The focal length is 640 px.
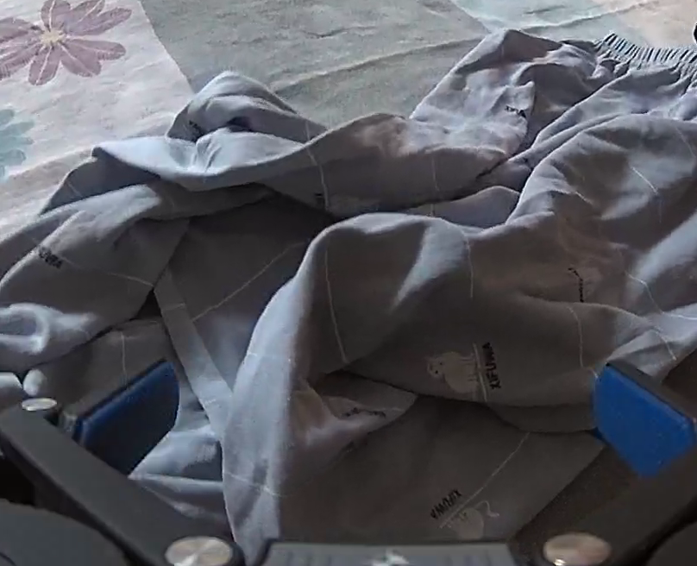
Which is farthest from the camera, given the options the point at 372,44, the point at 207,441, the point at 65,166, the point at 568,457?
the point at 372,44

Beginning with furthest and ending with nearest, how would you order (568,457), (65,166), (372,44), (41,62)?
(372,44), (41,62), (65,166), (568,457)

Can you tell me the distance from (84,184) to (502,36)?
308mm

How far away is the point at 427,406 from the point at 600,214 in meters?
0.151

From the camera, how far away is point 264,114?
0.276m

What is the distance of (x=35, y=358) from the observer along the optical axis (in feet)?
0.708

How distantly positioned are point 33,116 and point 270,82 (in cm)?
14.6

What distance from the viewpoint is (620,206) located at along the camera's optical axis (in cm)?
32.8

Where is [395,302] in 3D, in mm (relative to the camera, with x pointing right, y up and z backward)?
(17, -7, -232)

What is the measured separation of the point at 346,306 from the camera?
23.1 cm

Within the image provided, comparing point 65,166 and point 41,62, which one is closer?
point 65,166

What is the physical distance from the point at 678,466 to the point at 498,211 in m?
0.222

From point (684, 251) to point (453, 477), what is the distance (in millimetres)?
188

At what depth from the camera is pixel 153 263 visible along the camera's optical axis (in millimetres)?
262

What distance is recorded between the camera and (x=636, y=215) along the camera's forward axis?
328mm

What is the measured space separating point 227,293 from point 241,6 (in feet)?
0.836

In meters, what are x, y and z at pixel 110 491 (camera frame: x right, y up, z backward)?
(-0.031, -0.028, -0.077)

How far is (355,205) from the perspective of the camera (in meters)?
0.275

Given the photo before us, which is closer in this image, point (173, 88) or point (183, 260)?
point (183, 260)

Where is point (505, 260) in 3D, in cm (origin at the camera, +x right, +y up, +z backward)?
(6.2, 0.9, -24.9)

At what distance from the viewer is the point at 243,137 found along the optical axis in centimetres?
26.0

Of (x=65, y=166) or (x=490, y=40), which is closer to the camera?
(x=65, y=166)

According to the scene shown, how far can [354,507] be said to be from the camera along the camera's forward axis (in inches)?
8.68
